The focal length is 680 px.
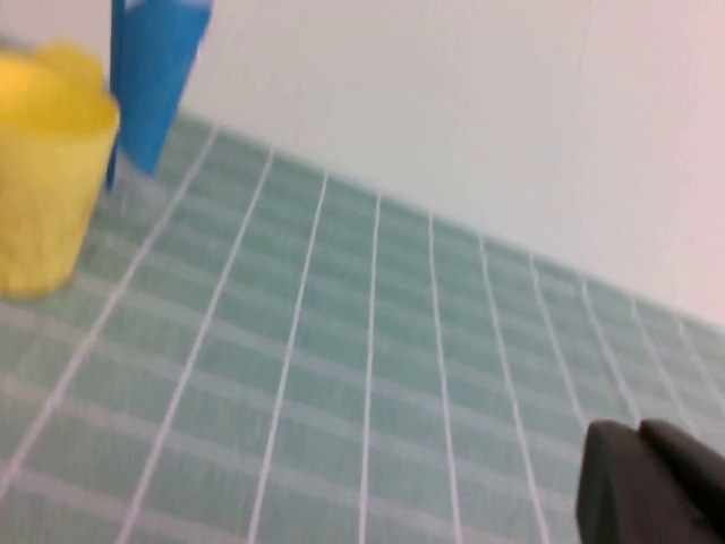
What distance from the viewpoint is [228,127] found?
0.60m

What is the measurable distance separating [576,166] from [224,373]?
0.39 m

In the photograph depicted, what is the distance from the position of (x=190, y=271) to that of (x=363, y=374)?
0.12m

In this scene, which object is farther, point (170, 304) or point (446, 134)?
point (446, 134)

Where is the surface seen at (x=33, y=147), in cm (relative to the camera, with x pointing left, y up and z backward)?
(13.9, 5.8, -29.9)

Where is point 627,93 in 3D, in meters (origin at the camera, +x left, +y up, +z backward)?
(-0.228, 0.157, -0.577)

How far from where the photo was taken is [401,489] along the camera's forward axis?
0.35m

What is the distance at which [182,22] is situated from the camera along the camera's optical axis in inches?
14.92

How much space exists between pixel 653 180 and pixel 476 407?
0.32 meters

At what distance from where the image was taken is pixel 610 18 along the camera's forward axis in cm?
54.5

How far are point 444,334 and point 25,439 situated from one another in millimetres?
278

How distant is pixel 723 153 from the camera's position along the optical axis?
0.60 meters

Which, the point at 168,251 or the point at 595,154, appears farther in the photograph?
the point at 595,154

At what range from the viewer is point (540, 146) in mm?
604

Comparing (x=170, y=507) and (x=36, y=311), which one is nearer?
(x=170, y=507)

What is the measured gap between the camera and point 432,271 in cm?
54.6

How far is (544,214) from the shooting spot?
0.64 meters
